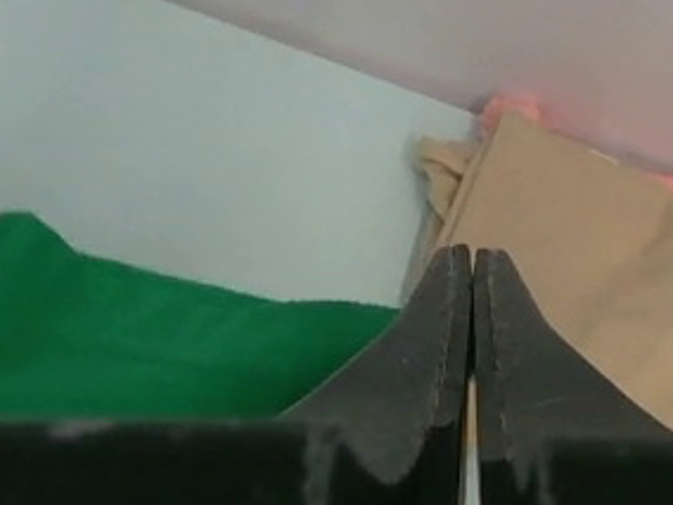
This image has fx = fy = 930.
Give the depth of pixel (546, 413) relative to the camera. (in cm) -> 8.2 cm
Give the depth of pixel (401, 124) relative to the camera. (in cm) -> 63.2 cm
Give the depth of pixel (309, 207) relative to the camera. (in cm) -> 59.1 cm
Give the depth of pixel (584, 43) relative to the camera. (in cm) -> 57.2 cm
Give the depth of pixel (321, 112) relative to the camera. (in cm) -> 62.5 cm
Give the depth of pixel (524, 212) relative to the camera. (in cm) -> 55.1 cm
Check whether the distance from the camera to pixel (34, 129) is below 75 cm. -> yes
